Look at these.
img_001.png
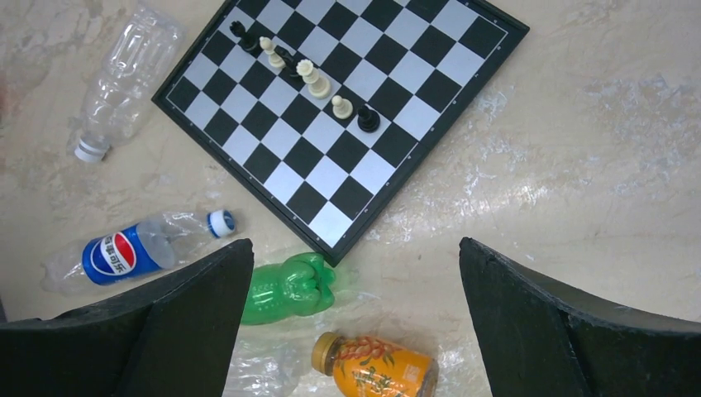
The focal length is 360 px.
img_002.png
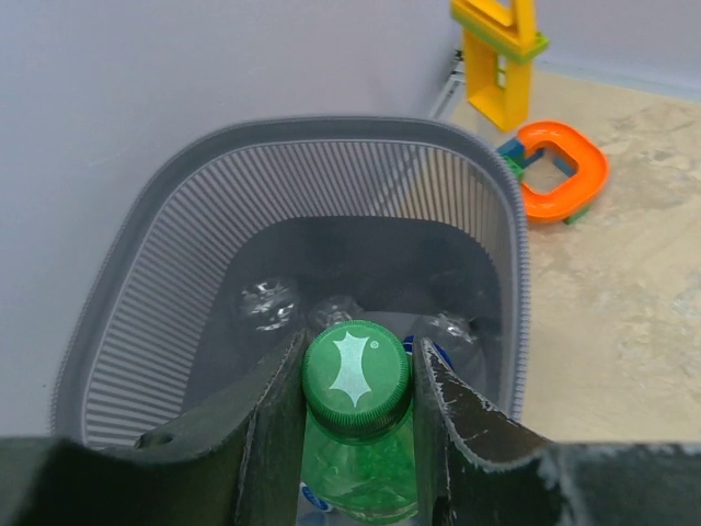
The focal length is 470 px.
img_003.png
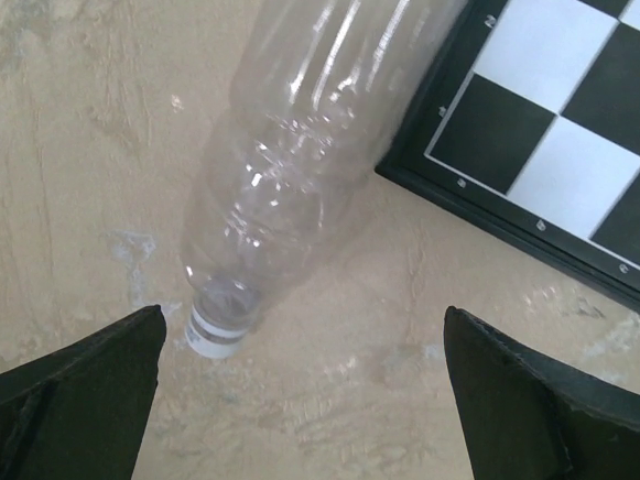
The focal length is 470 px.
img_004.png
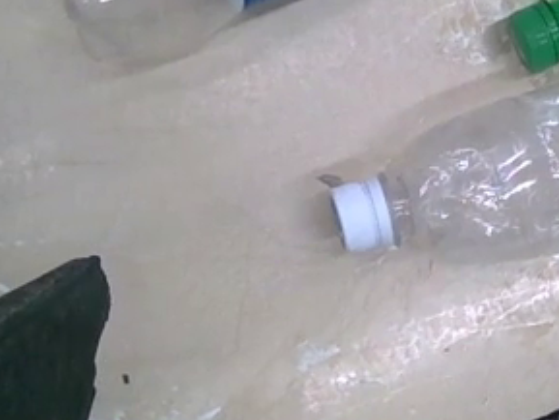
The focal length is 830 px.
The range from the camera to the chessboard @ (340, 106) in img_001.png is 36.8 cm.
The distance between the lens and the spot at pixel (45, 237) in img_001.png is 48.8 cm.
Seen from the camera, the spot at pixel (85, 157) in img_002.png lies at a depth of 33.2 cm.
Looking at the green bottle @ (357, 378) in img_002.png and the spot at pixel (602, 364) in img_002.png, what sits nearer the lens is the green bottle @ (357, 378) in img_002.png.
